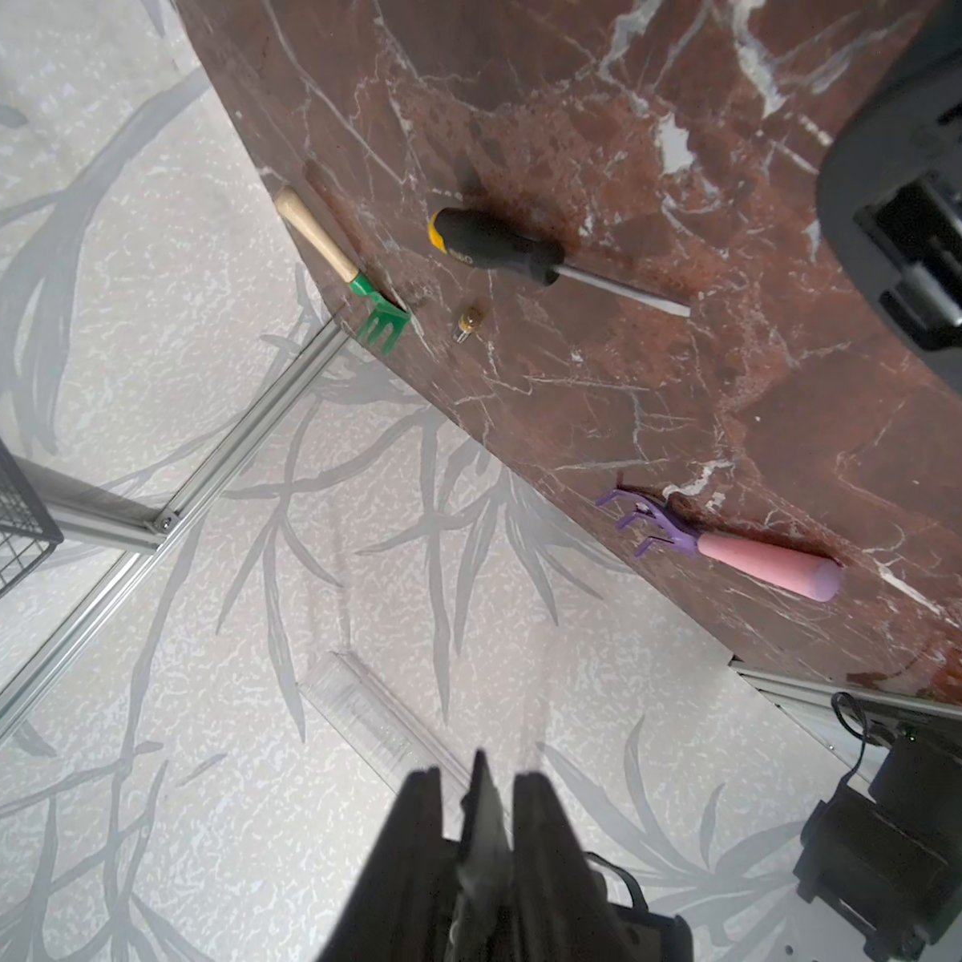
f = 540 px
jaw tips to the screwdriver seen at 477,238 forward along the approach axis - 25.9 cm
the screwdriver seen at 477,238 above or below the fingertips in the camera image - above
